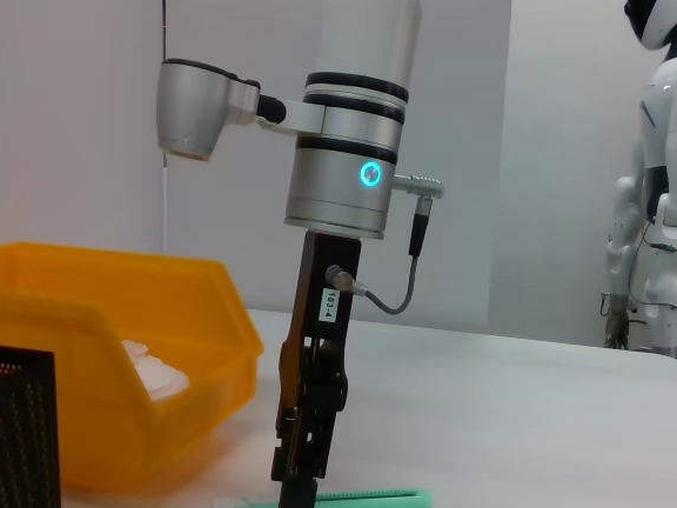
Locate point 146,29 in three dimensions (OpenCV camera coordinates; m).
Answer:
(-0.217, -0.253, 0.814)

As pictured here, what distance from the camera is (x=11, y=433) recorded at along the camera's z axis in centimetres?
31.2

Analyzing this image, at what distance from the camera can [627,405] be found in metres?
0.590

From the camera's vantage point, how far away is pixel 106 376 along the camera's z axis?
39.6 cm

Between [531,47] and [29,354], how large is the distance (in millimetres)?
2250

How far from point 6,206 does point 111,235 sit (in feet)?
0.510

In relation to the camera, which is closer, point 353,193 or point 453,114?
point 353,193

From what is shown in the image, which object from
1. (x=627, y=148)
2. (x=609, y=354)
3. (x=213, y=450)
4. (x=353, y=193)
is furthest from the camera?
(x=627, y=148)

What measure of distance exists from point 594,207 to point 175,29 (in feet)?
5.990

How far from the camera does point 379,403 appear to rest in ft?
1.883

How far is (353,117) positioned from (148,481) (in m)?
0.258

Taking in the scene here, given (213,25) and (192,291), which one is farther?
(213,25)

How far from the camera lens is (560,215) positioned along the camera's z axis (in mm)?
2380

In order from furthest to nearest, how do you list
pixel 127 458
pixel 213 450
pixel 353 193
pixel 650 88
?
pixel 650 88 → pixel 213 450 → pixel 127 458 → pixel 353 193

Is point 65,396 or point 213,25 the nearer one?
point 65,396

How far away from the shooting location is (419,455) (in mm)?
486

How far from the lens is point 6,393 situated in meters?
0.307

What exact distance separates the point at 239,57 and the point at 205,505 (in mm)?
551

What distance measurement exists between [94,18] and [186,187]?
218 mm

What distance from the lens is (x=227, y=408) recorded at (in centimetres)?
47.1

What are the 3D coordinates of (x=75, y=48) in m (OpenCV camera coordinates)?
(-0.254, -0.199, 0.700)

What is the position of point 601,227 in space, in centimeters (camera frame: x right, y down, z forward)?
(85.7, -8.7, 234.8)

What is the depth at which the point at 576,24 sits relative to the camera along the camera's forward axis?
7.481 feet
